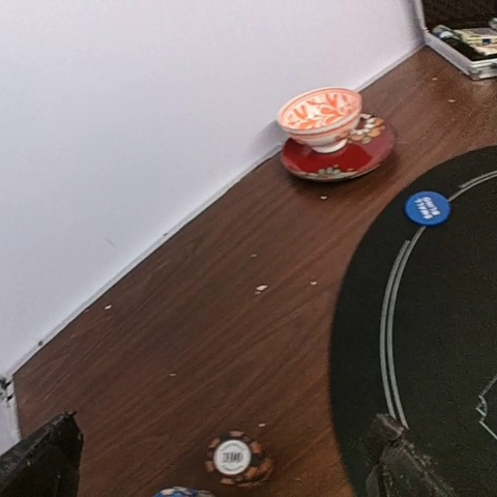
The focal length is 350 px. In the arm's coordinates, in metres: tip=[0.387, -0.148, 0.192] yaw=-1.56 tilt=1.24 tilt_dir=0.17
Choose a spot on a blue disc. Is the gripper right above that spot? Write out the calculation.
Blue disc: at (429, 207)
Going straight down, the gripper lands at: (326, 489)
Offset right in the image: about 0.160 m
Offset up in the image: about 0.234 m
Image right, in the arm's axes = (cos(yaw), sin(yaw)) = (cos(-1.56), sin(-1.56)) = (0.011, -1.000)
Image up, in the arm's axes = (-sin(yaw), cos(yaw)) = (1.000, 0.011)
Move = offset right * image right + offset up * image up = 0.160 * (0.011, -1.000) + 0.234 * (1.000, 0.011) = (0.236, -0.157) m
Goal = tip + move = (0.387, -0.148) + (0.236, -0.157) = (0.623, -0.305) m
Distance to move = sqrt(0.236^2 + (-0.157)^2) = 0.283 m
Lined up (within 0.02 m)? 0.283 >= 0.02, so no
